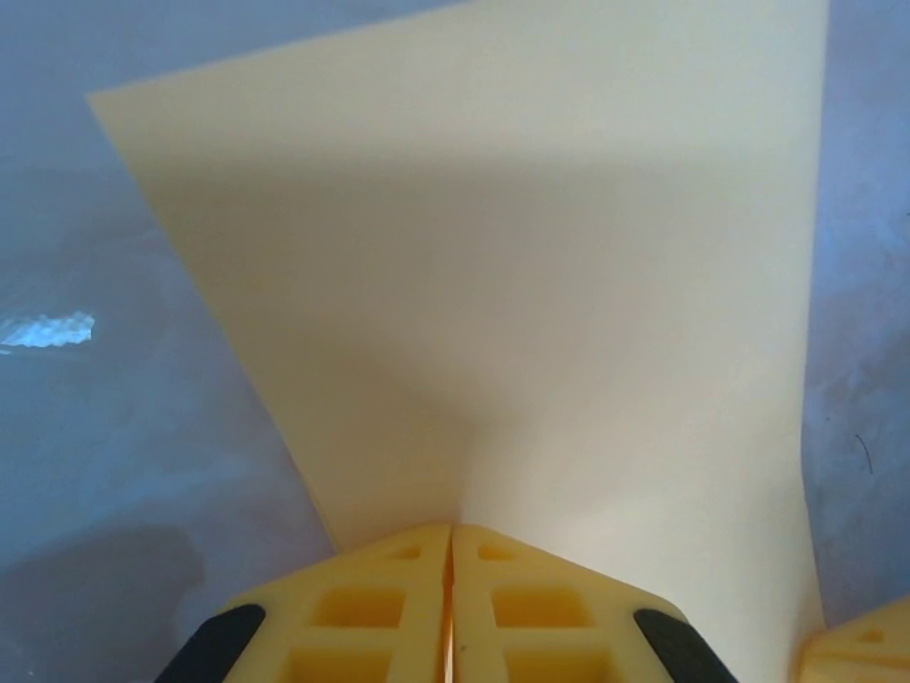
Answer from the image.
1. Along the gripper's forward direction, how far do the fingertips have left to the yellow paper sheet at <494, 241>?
About 0.017 metres
